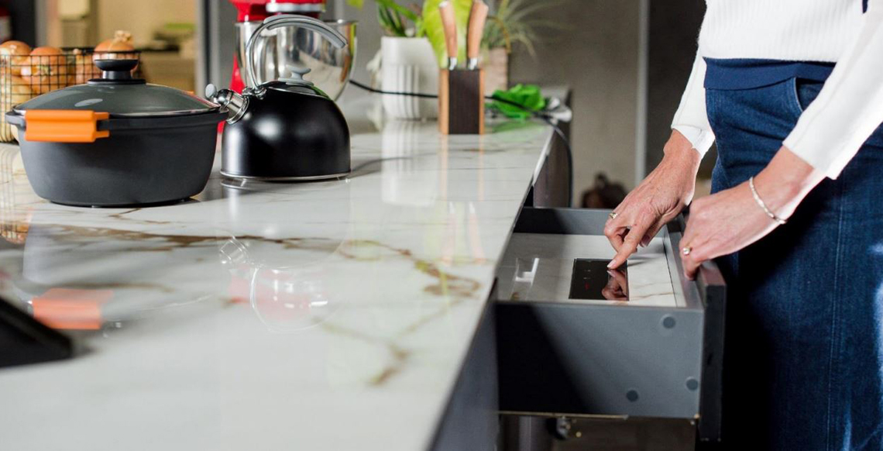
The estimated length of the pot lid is 27 cm.
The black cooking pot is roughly 26 cm across.
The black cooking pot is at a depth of 186 cm.
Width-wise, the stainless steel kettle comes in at 18 cm.
